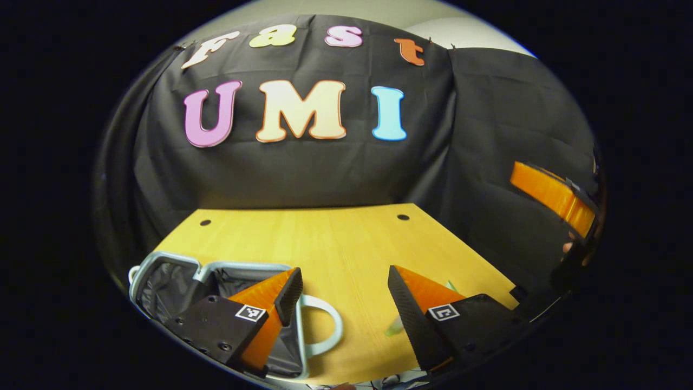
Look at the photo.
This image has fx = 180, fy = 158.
From the viewpoint of this photo, point <347, 134> is 62.9 cm away.
As the crow flies, point <390, 145> to point <395, 142> is 2.9 cm.
Point <468, 121> is at a depth of 64.0 cm.
Point <452, 96> lies at a distance from point <319, 144> of about 77.4 cm.
